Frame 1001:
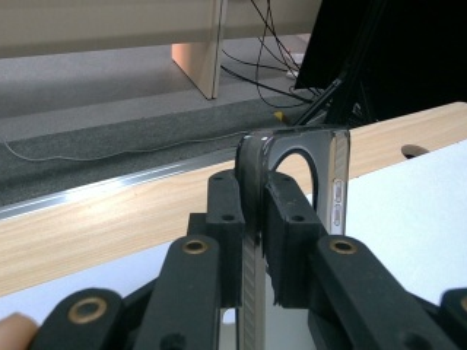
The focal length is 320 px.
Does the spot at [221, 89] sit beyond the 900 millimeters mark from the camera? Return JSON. {"value": true}
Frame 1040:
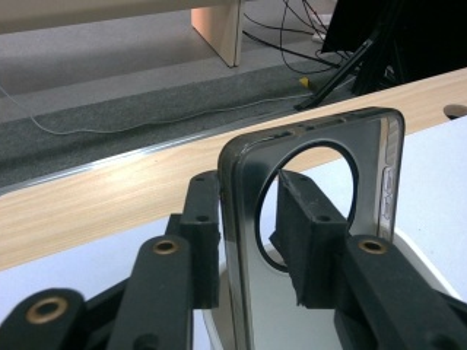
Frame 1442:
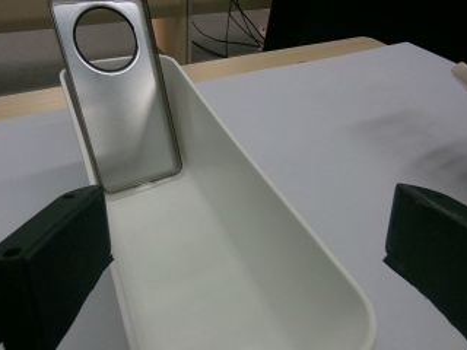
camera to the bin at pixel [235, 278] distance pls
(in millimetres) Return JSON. {"value_mm": 240}
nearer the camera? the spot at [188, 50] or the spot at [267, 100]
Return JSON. {"value": "spot at [267, 100]"}
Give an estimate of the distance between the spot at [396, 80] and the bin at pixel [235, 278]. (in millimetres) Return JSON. {"value_mm": 451}
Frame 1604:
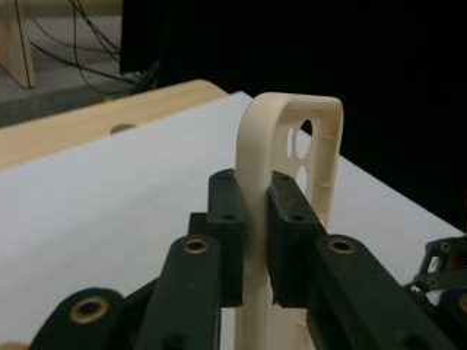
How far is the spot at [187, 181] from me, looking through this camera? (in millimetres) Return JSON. {"value_mm": 393}
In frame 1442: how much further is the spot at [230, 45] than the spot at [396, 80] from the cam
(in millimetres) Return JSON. {"value_mm": 1644}
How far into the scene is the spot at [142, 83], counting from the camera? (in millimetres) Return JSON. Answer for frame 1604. {"value_mm": 1436}
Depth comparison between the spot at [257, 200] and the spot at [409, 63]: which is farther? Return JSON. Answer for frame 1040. {"value": "spot at [409, 63]"}
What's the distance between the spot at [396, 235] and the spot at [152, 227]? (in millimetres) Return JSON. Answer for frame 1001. {"value_mm": 241}
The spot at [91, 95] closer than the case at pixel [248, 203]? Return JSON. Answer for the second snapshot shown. {"value": false}
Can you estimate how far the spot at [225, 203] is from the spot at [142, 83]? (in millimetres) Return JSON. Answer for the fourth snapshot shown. {"value_mm": 1474}
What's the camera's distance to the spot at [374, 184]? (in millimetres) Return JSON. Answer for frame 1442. {"value_mm": 337}
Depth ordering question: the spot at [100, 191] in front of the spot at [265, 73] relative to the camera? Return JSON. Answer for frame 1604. {"value": true}
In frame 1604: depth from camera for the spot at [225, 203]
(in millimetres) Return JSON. {"value_mm": 88}
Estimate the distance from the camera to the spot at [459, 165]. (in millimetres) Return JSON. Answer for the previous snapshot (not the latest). {"value_mm": 376}
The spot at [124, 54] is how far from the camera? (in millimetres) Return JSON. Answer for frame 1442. {"value_mm": 2006}
